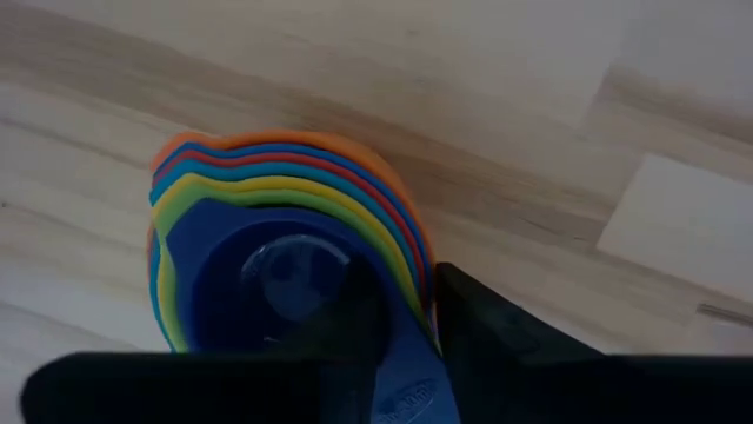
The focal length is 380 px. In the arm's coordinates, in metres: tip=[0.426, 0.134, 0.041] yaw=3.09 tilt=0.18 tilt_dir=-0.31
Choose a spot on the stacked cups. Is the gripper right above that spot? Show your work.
Stacked cups: pixel (284, 252)
Where the gripper would land: (414, 281)
Offset right in the image ≈ -0.037 m
Offset up in the image ≈ 0.009 m
Image right, in the arm's axes = (cos(yaw), sin(yaw)) = (cos(3.09), sin(3.09)) = (-0.999, 0.052)
Image up, in the arm's axes = (-sin(yaw), cos(yaw)) = (-0.052, -0.999)
Move = offset right × image right + offset up × image up = -0.037 × (-0.999, 0.052) + 0.009 × (-0.052, -0.999) = (0.036, -0.011) m
Goal = tip + move = (0.426, 0.134) + (0.036, -0.011) = (0.462, 0.123) m
Length of the move = √(0.036² + (-0.011)²) = 0.038 m
Lined up (within 0.02 m)? 0.038 ≥ 0.02, so no
